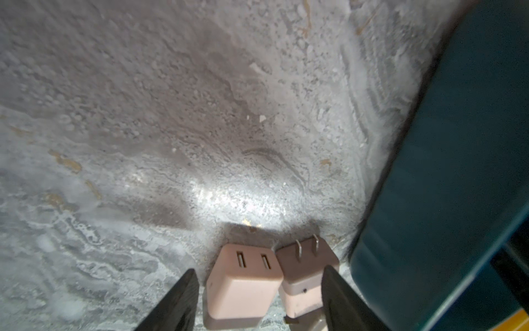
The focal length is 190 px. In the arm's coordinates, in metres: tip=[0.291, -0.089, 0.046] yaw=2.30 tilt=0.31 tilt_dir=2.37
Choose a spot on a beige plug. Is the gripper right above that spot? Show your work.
Beige plug: at (245, 279)
Where the gripper would land: (245, 228)
Error right in the image: about -0.006 m
Error up in the image: about -0.012 m
Image right, in the arm's axes = (cos(yaw), sin(yaw)) = (cos(2.30), sin(2.30)) = (-0.666, 0.746)
Image up, in the arm's axes = (-sin(yaw), cos(yaw)) = (-0.746, -0.666)
Move = error right * image right + error up * image up = -0.006 * (-0.666, 0.746) + (-0.012) * (-0.746, -0.666) = (0.013, 0.004) m
New position = tip + move = (0.291, -0.089) + (0.013, 0.004) = (0.304, -0.085) m
Distance to move = sqrt(0.013^2 + 0.004^2) = 0.014 m
Lined up (within 0.02 m)? 0.014 < 0.02, so yes
